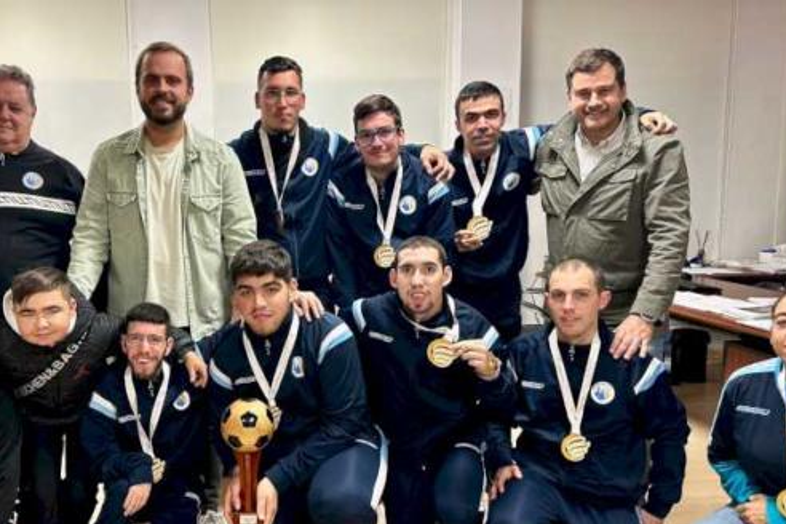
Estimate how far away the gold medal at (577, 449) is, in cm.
263.1
